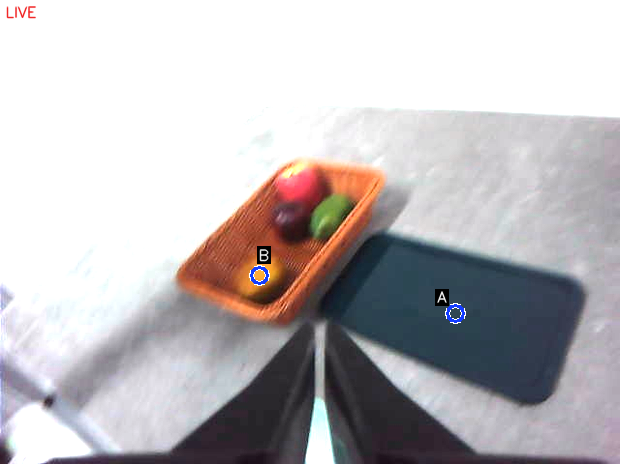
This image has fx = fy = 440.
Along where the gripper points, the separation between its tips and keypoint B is 39 cm.
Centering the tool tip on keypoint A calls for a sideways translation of 15 cm to the right.
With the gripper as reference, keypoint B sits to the left.
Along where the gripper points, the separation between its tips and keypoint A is 32 cm.
